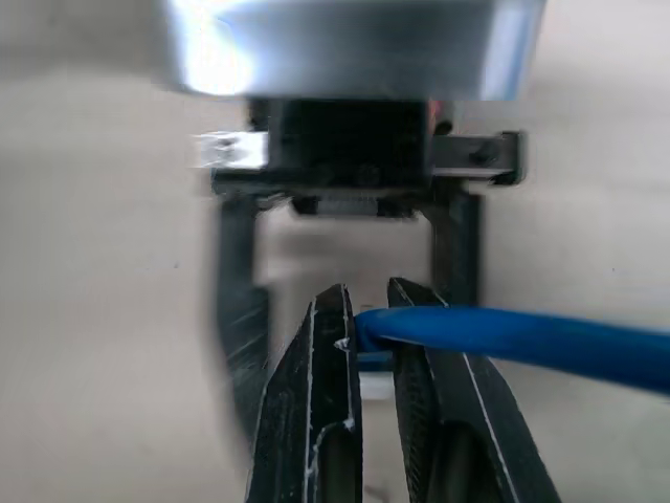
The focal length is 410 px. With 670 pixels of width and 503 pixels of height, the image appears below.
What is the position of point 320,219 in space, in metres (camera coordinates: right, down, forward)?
(-0.003, -0.011, 0.143)

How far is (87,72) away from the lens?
175 millimetres

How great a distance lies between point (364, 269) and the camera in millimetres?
135

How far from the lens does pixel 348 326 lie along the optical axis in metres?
0.07

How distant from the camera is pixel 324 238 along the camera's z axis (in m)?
0.14

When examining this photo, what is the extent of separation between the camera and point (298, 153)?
4.03 inches

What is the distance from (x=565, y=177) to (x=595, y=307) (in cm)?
4.8

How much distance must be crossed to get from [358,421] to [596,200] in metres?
0.14

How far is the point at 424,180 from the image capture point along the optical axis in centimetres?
10.2

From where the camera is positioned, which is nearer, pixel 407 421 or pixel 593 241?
pixel 407 421

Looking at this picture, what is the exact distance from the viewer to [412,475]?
69 mm

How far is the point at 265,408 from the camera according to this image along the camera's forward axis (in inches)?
2.48

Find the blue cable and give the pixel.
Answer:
(522,341)

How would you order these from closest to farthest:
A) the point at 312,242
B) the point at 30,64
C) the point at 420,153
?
the point at 420,153 < the point at 312,242 < the point at 30,64

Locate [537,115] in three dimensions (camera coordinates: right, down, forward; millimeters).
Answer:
(81, -53, 160)

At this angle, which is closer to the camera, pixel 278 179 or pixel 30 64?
pixel 278 179

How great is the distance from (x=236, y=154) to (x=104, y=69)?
0.11m

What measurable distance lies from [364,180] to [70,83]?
0.489ft
